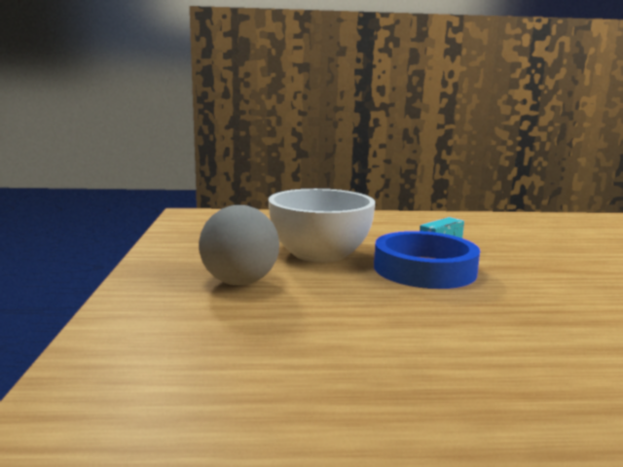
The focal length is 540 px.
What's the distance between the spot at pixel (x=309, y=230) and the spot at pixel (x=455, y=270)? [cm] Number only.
13.1
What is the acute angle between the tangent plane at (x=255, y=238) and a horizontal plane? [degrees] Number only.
65
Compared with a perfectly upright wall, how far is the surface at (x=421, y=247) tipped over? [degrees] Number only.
0
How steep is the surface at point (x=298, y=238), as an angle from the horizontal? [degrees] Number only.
70
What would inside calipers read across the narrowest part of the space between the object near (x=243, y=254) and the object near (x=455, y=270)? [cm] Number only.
9.1
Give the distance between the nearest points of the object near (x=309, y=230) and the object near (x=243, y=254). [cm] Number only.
2.4
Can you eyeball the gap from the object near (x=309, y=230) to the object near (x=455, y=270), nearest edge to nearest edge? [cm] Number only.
1.1
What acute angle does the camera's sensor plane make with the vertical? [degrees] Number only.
16
